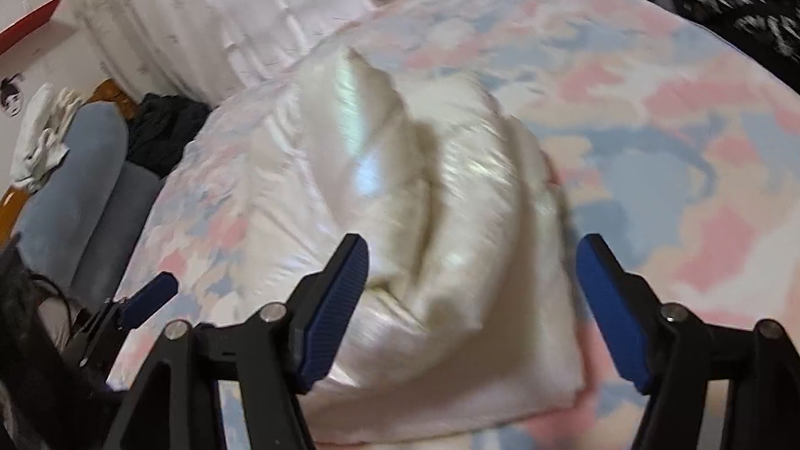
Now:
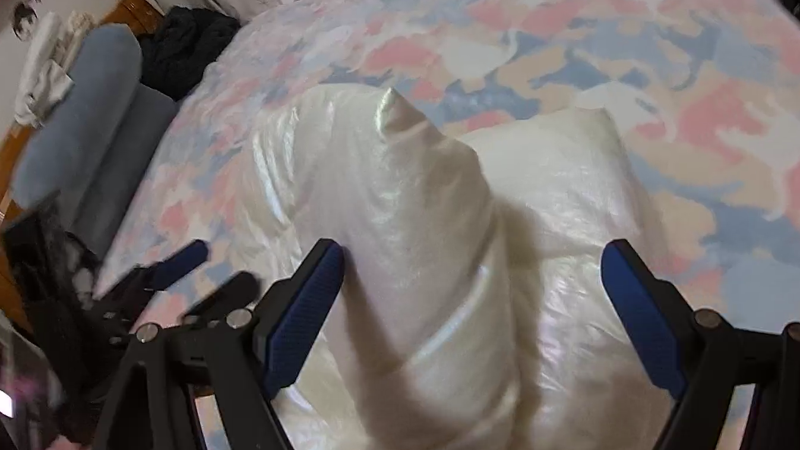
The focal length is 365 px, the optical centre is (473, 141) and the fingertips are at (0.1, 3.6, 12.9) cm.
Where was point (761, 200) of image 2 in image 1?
[625, 120]
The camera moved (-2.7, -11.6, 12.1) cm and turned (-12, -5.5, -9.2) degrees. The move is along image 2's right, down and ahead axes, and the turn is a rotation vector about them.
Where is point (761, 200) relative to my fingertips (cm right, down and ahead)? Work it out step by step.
Match in image 1: (625, 120)
Lens distortion: too large to triangulate
Estimated depth ≈ 22.6 cm
Right of the camera ≈ 23.6 cm
Down from the camera ≈ 4.8 cm
From the fingertips = (right, down, depth) − fingertips = (23.6, 4.8, 22.6) − (0.1, 3.6, 12.9) = (23.5, 1.2, 9.7) cm
Between the fingers? no
